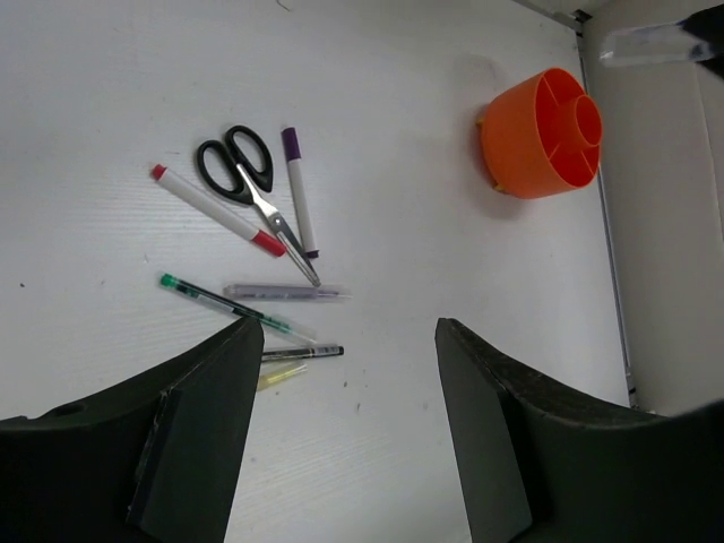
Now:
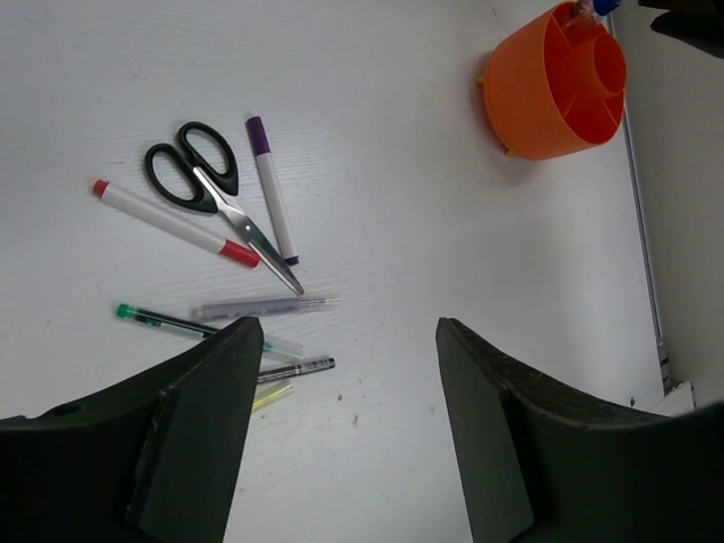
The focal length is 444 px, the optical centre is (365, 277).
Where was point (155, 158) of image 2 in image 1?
[205, 153]
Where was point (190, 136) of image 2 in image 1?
[236, 137]
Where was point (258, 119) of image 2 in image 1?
[292, 129]
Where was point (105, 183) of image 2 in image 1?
[164, 168]
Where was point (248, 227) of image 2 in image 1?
[278, 221]
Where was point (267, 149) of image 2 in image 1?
[298, 156]
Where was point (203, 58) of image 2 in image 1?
[251, 75]
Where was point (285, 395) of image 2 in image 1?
[299, 374]
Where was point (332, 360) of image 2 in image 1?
[341, 348]
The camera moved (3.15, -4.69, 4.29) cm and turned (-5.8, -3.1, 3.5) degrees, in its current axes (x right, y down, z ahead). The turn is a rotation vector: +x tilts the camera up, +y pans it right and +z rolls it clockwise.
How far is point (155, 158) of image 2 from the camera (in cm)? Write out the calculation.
In image 1: (205, 153)
Lens distortion: small
With the camera's turn undone = (205, 153) rotated by (5.8, 3.1, -3.5) degrees = (218, 115)
Parallax in x = 218 − 155 = 63 px
Pixels from centre = 218 − 365 = -147 px
Depth = (focal length × move right − pixels from centre × move ahead) / parallax = (444 × 3.15 − (-147) × 4.29) / 63 = (1398.6 − (-630.63)) / 63 = 2029.23 / 63 = 32.2 cm
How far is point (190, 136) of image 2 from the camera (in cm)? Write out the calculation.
In image 1: (236, 137)
Lens distortion: small
With the camera's turn undone = (236, 137) rotated by (5.8, 3.1, -3.5) degrees = (248, 96)
Parallax in x = 248 − 190 = 58 px
Pixels from centre = 248 − 365 = -117 px
Depth = (focal length × move right − pixels from centre × move ahead) / parallax = (444 × 3.15 − (-117) × 4.29) / 58 = (1398.6 − (-501.93)) / 58 = 1900.53 / 58 = 32.8 cm
